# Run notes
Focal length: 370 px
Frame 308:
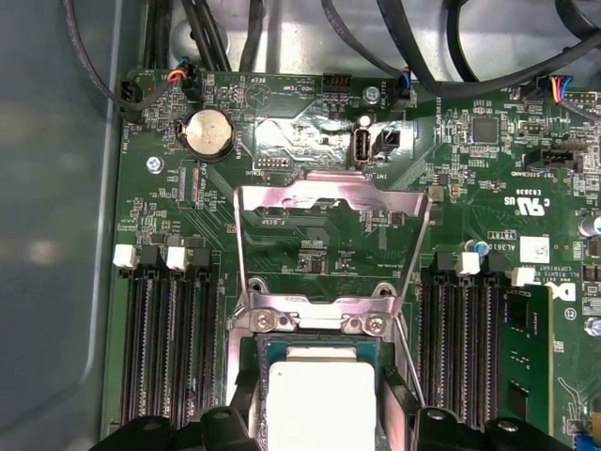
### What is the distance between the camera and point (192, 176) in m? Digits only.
0.163

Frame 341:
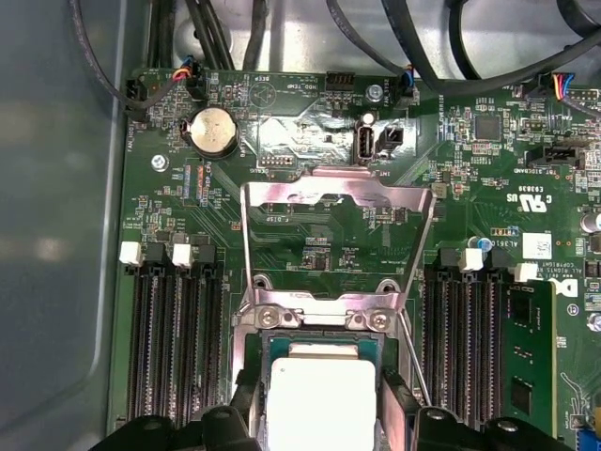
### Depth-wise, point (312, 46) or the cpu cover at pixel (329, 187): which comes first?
cpu cover at pixel (329, 187)

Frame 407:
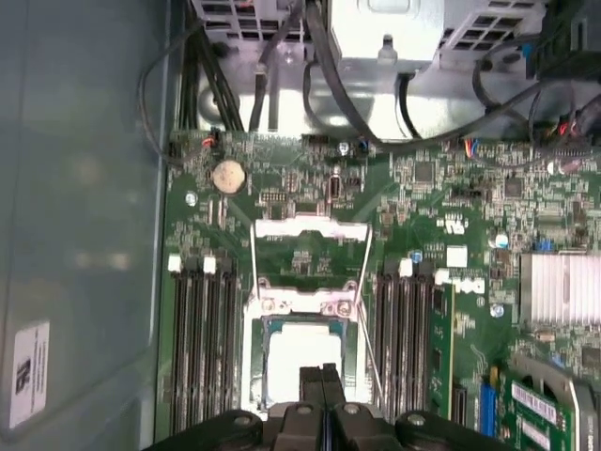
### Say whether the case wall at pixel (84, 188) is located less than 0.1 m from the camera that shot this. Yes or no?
No.

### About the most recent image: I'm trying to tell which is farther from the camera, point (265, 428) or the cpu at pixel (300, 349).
cpu at pixel (300, 349)

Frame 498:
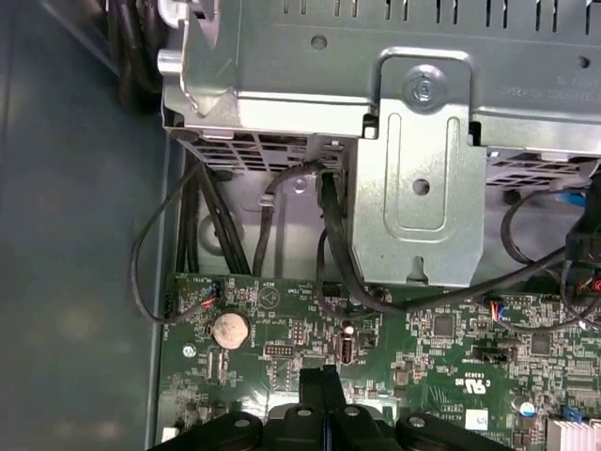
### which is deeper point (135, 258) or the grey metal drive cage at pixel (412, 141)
point (135, 258)

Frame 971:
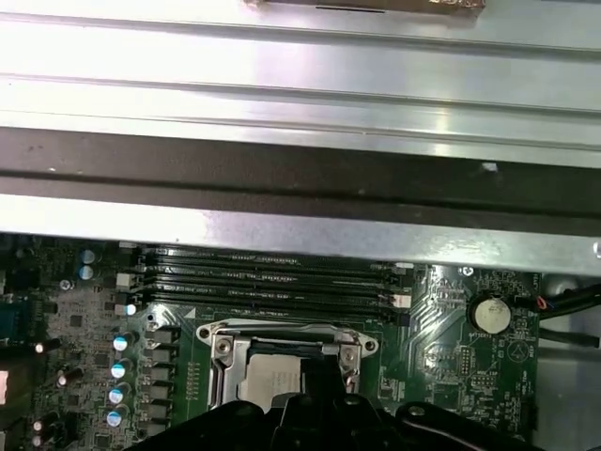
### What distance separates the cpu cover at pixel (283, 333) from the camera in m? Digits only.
0.208

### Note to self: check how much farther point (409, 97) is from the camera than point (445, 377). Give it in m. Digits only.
0.032

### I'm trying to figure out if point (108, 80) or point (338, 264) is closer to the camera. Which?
point (338, 264)

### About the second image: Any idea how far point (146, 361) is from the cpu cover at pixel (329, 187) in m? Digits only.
0.108

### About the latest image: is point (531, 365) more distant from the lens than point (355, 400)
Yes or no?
Yes.

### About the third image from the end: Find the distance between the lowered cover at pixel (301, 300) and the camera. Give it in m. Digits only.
0.225

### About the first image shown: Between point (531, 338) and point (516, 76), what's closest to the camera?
point (531, 338)

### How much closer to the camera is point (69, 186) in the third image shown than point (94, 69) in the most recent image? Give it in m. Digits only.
0.102

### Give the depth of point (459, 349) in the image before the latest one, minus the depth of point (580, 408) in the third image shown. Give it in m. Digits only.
0.052

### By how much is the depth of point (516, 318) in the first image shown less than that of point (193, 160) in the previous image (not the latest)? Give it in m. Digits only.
0.060

